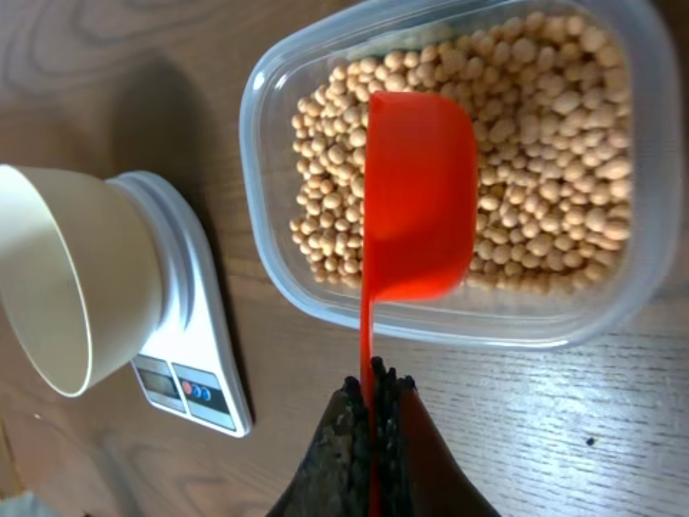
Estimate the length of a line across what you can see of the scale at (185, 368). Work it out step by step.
True size ≈ 22.2 cm
Edges: (139, 171), (199, 424)
Size in the image = √((199 − 139)² + (424 − 171)²) = 260 px
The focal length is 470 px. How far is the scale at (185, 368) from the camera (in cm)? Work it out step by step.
Depth = focal length × true size / size in the image = 470 × 22.2 / 260 = 40.1 cm
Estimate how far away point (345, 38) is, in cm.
16.5
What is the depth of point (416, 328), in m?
0.18
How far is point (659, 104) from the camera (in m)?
0.12
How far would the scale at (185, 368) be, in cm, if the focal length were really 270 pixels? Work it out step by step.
Depth = focal length × true size / size in the image = 270 × 22.2 / 260 = 23.1 cm
